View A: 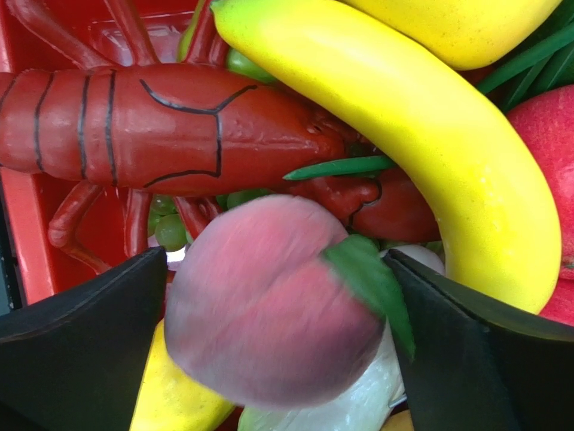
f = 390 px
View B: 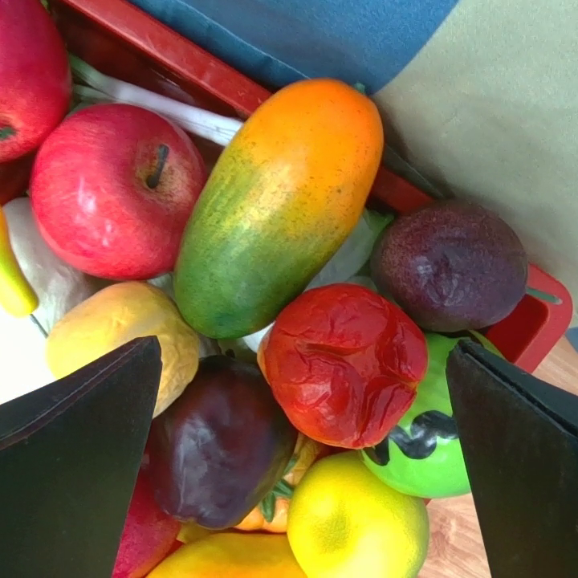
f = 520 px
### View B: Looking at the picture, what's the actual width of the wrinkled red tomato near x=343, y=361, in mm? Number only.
58

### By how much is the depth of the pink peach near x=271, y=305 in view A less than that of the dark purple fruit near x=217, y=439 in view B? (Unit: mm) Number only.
124

